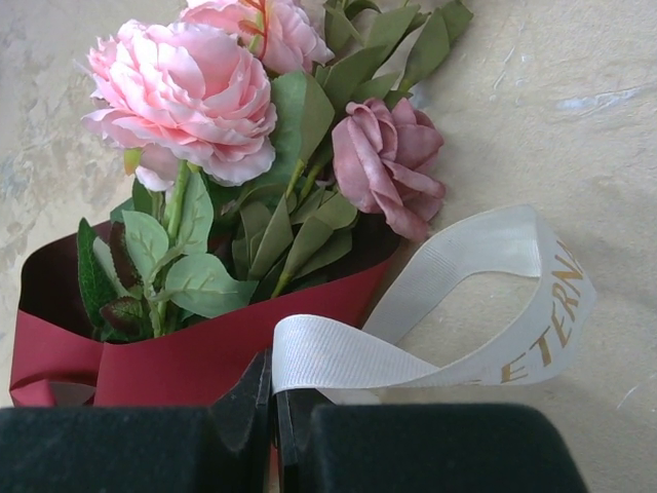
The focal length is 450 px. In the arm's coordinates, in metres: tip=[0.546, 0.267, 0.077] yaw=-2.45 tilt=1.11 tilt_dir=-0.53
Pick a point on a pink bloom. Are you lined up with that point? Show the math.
Pink bloom: pixel (388, 143)
Spot straight below the gripper: (350, 363)
Error right in the picture ≈ 0.038 m
Error up in the picture ≈ 0.075 m
Picture right, in the arm's axes = (cos(yaw), sin(yaw)) = (cos(-2.45), sin(-2.45)) = (-0.770, -0.638)
Picture up, in the arm's axes = (-sin(yaw), cos(yaw)) = (0.638, -0.770)
Move = error right × picture right + error up × picture up = 0.038 × (-0.770, -0.638) + 0.075 × (0.638, -0.770) = (0.019, -0.082) m
New position = tip + move = (0.546, 0.267) + (0.019, -0.082) = (0.565, 0.185) m
Distance to move = √(0.019² + (-0.082)²) = 0.084 m
Lined up (within 0.02 m)? 0.084 ≥ 0.02, so no
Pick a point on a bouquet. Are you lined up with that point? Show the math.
Bouquet: pixel (279, 146)
Spot straight below the gripper: (350, 363)
Error right in the picture ≈ -0.004 m
Error up in the picture ≈ 0.086 m
Picture right, in the arm's axes = (cos(yaw), sin(yaw)) = (cos(-2.45), sin(-2.45)) = (-0.770, -0.638)
Picture up, in the arm's axes = (-sin(yaw), cos(yaw)) = (0.638, -0.770)
Move = error right × picture right + error up × picture up = -0.004 × (-0.770, -0.638) + 0.086 × (0.638, -0.770) = (0.058, -0.064) m
New position = tip + move = (0.546, 0.267) + (0.058, -0.064) = (0.604, 0.203) m
Distance to move = √(0.058² + (-0.064)²) = 0.086 m
Lined up (within 0.02 m)? 0.086 ≥ 0.02, so no
